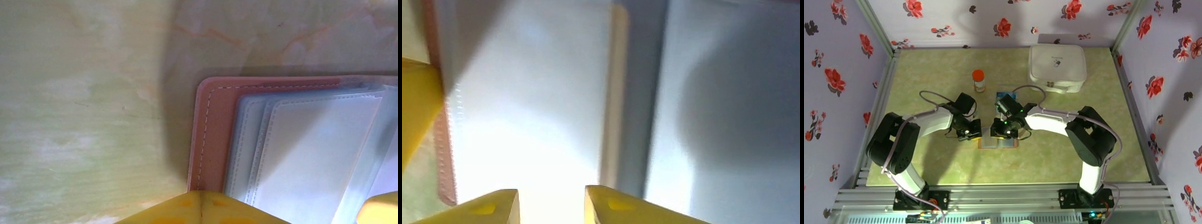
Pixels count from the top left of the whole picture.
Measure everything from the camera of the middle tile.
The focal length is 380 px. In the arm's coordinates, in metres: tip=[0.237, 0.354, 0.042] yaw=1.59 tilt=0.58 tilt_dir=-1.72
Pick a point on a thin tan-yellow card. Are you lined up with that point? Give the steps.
Thin tan-yellow card: pixel (618, 81)
Going straight down, the gripper lands at: (591, 161)
Gap right in the image ≈ 0.006 m
Gap up in the image ≈ 0.026 m
Image right, in the arm's axes = (cos(yaw), sin(yaw)) = (cos(1.59), sin(1.59)) = (-0.019, 1.000)
Image up, in the arm's axes = (-sin(yaw), cos(yaw)) = (-1.000, -0.019)
Move = gap right · image right + gap up · image up = 0.006 · (-0.019, 1.000) + 0.026 · (-1.000, -0.019) = (-0.026, 0.006) m
New position = tip + move = (0.237, 0.354) + (-0.026, 0.006) = (0.211, 0.360) m
Distance to move = √((-0.026)² + 0.006²) = 0.027 m
Lined up (within 0.02 m)? 0.027 ≥ 0.02, so no
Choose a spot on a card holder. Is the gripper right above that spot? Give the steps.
Card holder: pixel (639, 86)
Going straight down, the gripper lands at: (591, 161)
Gap right in the image ≈ 0.012 m
Gap up in the image ≈ 0.026 m
Image right, in the arm's axes = (cos(yaw), sin(yaw)) = (cos(1.59), sin(1.59)) = (-0.019, 1.000)
Image up, in the arm's axes = (-sin(yaw), cos(yaw)) = (-1.000, -0.019)
Move = gap right · image right + gap up · image up = 0.012 · (-0.019, 1.000) + 0.026 · (-1.000, -0.019) = (-0.026, 0.012) m
New position = tip + move = (0.237, 0.354) + (-0.026, 0.012) = (0.211, 0.366) m
Distance to move = √((-0.026)² + 0.012²) = 0.029 m
Lined up (within 0.02 m)? 0.029 ≥ 0.02, so no
